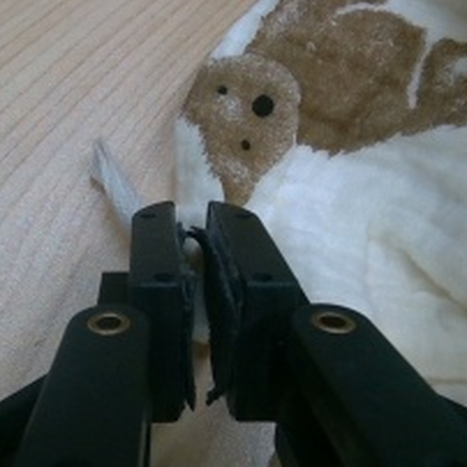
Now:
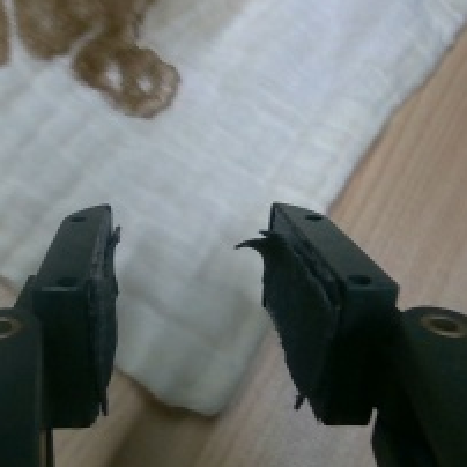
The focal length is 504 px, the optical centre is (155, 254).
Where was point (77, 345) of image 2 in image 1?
on the gripper
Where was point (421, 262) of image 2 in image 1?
out of view
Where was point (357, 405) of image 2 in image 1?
on the gripper
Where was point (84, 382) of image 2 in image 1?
on the gripper
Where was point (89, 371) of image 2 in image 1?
on the gripper
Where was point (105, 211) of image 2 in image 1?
on the gripper
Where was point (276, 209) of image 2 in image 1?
on the gripper
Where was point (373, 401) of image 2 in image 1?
on the gripper
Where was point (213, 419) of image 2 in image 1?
out of view
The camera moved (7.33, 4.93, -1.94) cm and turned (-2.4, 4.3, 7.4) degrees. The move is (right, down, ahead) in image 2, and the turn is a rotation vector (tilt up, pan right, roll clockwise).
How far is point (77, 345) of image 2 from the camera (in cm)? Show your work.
Match in image 1: it moves with the camera, so can't triangulate
Depth: about 7.4 cm
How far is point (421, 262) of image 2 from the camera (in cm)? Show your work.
Match in image 1: out of view, so can't triangulate
Depth: about 12.7 cm
